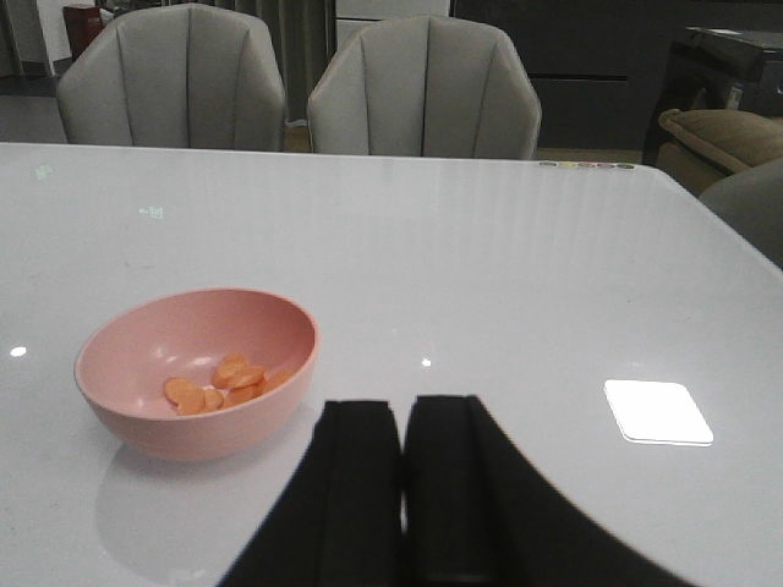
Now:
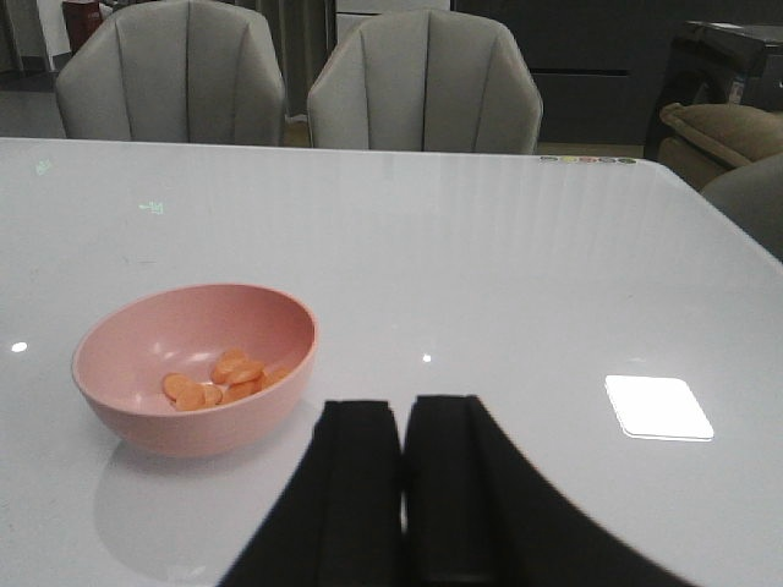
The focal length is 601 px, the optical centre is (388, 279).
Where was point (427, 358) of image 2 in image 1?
[427, 362]
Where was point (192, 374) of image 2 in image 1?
[193, 379]
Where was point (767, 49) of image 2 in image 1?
[765, 55]
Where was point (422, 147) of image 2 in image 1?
[422, 152]
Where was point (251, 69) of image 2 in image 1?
[251, 74]
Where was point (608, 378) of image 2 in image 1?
[608, 383]
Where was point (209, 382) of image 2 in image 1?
[210, 386]
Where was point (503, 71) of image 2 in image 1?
[502, 77]
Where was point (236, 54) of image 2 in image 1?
[237, 60]
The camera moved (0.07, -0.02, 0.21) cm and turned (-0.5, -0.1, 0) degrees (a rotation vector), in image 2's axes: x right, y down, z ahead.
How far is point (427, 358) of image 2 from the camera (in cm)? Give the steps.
Same point in image 1: (427, 362)
Lens distortion: small
With the camera's turn undone = (427, 362) rotated by (0.5, 0.1, 0) degrees = (428, 357)
Parallax in x = 428 − 427 = 1 px, too small to triangulate
Depth by eye ≈ 43.8 cm
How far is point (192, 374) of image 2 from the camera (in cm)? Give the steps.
Same point in image 1: (193, 379)
Lens distortion: small
With the camera's turn undone = (193, 379) rotated by (0.5, 0.1, 0) degrees = (194, 374)
Parallax in x = 194 − 192 = 2 px, too small to triangulate
Depth by eye ≈ 40.5 cm
